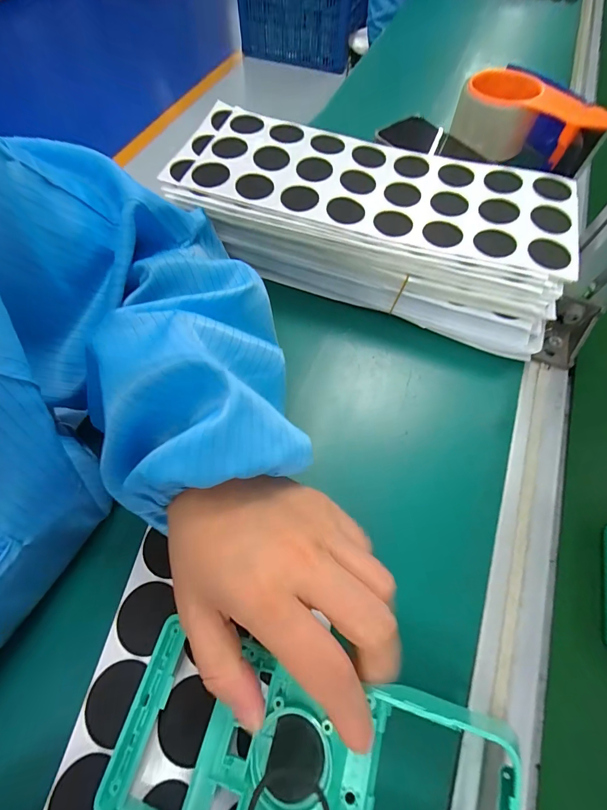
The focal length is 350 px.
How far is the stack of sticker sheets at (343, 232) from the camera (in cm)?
30.0
